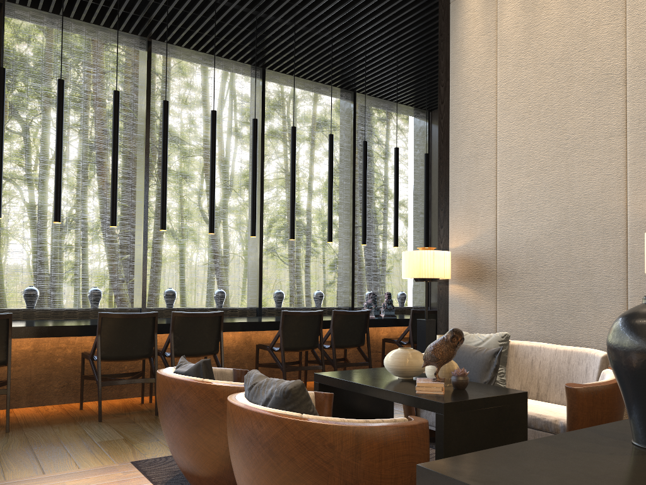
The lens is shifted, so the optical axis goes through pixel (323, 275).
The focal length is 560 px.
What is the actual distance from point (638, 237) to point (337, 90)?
5.66 metres

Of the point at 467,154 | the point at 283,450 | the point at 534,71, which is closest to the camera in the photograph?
the point at 283,450

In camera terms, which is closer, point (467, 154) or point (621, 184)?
point (621, 184)

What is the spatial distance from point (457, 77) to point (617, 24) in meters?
1.31

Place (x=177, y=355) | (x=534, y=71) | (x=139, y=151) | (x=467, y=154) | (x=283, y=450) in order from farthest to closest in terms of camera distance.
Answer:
(x=139, y=151) > (x=177, y=355) > (x=467, y=154) > (x=534, y=71) > (x=283, y=450)

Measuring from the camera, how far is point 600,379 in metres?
3.05

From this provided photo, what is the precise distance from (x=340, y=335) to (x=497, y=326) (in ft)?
6.10

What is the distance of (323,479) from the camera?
176 cm

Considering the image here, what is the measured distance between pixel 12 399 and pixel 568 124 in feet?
15.6

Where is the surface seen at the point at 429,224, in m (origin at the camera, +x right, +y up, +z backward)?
(1.71, 0.82, -8.97)

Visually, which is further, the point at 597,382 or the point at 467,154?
the point at 467,154

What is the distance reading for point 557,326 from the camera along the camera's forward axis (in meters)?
3.70

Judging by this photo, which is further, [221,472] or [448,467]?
[221,472]

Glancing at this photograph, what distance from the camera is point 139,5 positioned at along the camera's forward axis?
20.4 feet

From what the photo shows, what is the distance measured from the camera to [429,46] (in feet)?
22.0

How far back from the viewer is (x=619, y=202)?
3374mm

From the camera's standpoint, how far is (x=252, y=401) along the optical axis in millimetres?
2014

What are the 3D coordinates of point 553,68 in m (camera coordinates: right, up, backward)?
(1.56, 1.40, -3.77)

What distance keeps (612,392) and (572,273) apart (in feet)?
3.45

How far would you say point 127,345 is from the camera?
444 cm

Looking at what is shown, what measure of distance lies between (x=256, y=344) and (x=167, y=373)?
2.89m

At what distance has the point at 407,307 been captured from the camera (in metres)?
8.77

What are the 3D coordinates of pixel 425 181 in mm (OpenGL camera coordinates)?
(1346, 1234, -7335)
